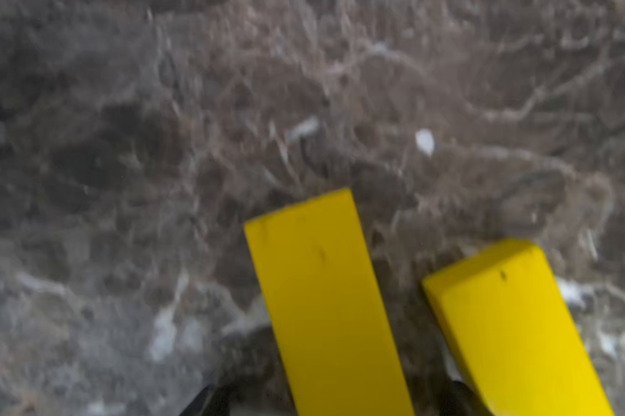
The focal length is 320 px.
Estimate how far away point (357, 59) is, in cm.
9.5
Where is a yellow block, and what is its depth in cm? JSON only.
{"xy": [366, 394], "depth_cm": 7.9}
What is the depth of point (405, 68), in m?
0.095
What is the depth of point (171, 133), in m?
0.097
